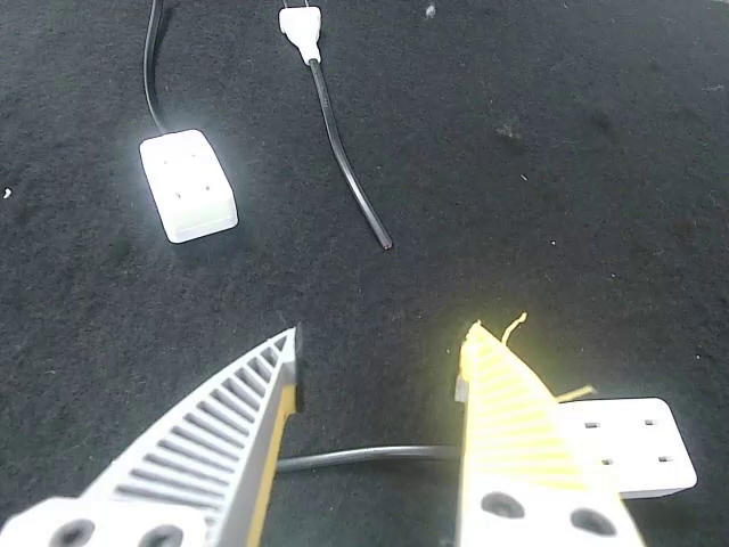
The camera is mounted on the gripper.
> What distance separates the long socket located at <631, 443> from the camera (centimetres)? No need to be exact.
17
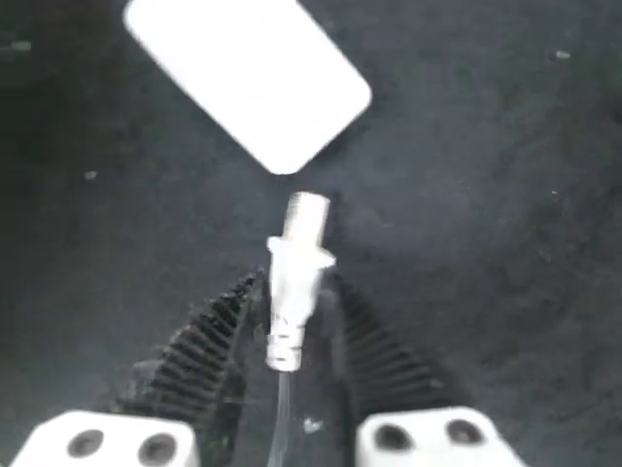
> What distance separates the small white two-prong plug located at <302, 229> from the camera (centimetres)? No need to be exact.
12
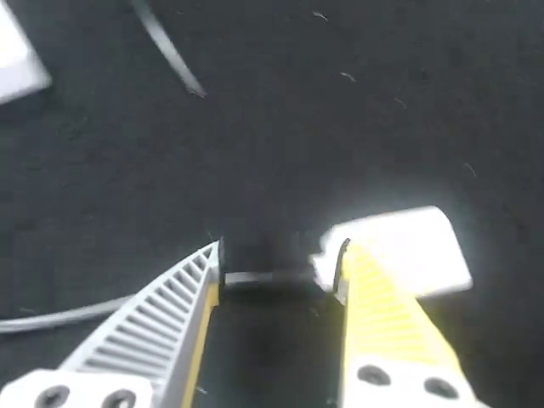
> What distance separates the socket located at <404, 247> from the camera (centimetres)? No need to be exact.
15
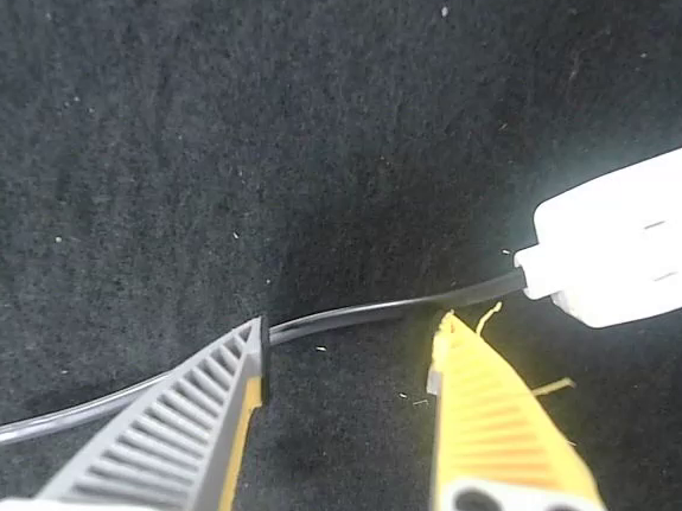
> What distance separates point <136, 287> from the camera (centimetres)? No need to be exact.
13
